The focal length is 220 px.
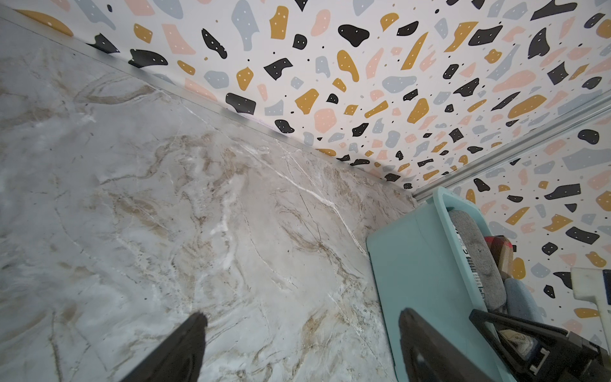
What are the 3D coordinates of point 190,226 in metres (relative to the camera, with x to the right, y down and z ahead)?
(-0.146, 0.043, 0.271)

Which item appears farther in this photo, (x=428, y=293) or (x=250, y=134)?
(x=250, y=134)

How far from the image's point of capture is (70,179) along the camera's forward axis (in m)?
0.220

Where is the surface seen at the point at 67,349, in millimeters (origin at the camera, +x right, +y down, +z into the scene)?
(-199, 123, 171)

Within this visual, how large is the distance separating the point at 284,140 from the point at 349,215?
21.0 cm

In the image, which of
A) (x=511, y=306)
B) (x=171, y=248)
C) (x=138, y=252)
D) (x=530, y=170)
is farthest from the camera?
(x=530, y=170)

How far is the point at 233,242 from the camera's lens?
296mm

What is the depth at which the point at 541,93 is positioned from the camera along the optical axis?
1.566ft

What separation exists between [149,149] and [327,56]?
301mm

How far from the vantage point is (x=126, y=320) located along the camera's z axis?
0.654 feet

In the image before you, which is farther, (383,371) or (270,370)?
(383,371)

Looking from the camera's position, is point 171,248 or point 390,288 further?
point 390,288

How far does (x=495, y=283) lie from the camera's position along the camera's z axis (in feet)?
1.127

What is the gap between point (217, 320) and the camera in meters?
0.244

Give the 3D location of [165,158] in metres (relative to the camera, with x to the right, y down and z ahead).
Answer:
(-0.189, -0.041, 0.289)

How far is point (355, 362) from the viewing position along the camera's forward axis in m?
0.330

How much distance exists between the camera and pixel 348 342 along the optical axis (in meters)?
0.339

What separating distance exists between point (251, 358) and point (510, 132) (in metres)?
0.752

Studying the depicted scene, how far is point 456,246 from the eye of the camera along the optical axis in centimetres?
31.0

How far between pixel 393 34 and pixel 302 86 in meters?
0.162

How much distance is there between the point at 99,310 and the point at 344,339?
313 mm

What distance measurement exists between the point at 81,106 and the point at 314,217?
13.93 inches

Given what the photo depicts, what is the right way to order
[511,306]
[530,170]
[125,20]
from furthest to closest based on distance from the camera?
[530,170]
[511,306]
[125,20]
